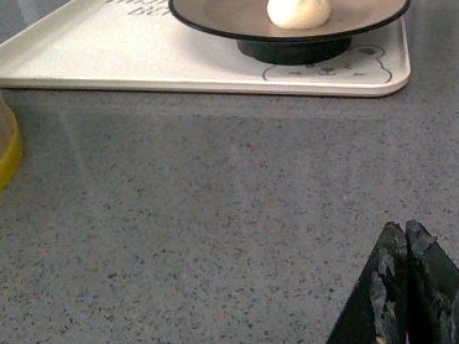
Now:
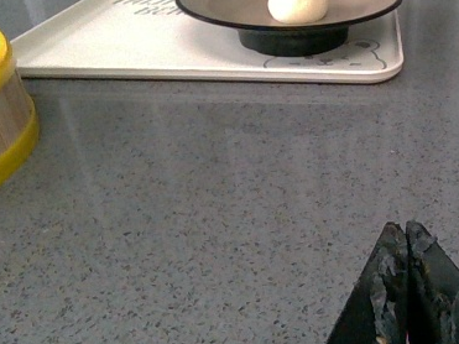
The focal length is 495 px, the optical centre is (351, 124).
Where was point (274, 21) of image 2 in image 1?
[273, 27]
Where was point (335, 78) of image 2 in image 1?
[338, 91]
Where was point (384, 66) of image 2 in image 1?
[389, 76]
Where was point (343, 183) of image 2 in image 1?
[346, 216]
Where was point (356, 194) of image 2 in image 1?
[360, 229]
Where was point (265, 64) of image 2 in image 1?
[264, 74]
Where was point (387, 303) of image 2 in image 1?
on the gripper
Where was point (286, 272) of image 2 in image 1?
[283, 325]
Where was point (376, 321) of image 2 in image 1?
on the gripper
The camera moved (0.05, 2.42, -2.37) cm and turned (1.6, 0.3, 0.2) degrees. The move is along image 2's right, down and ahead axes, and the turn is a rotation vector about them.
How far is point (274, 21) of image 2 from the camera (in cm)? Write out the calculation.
Same point in image 1: (273, 27)
Lens distortion: small
With the camera's turn undone = (273, 27) rotated by (-1.6, -0.3, -0.2) degrees = (270, 41)
Parallax in y = 41 - 21 = 20 px
Pixels from centre = 41 - 124 = -83 px
Depth = (focal length * move down - pixels from centre * move ahead) / parallax = (495 * 2.42 - (-83) * (-2.37)) / 20 = (1197.9 - 196.71) / 20 = 1001.19 / 20 = 50.1 cm
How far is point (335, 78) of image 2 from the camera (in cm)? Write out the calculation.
Same point in image 1: (338, 91)
Lens distortion: small
With the camera's turn undone = (338, 91) rotated by (-1.6, -0.3, -0.2) degrees = (335, 105)
Parallax in y = 105 - 78 = 27 px
Pixels from centre = 105 - 124 = -19 px
Depth = (focal length * move down - pixels from centre * move ahead) / parallax = (495 * 2.42 - (-19) * (-2.37)) / 27 = (1197.9 - 45.03) / 27 = 1152.87 / 27 = 42.7 cm
